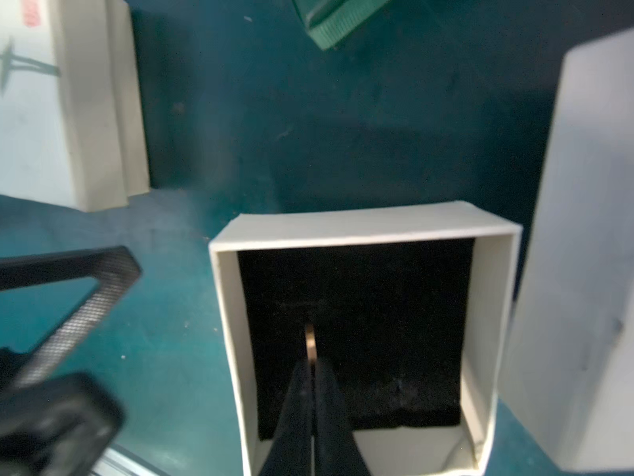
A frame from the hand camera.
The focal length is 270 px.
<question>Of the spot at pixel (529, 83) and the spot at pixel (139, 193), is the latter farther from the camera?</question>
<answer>yes</answer>
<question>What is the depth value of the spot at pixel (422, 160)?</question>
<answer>10.3 cm</answer>
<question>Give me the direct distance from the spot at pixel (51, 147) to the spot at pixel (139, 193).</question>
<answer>3.7 cm</answer>
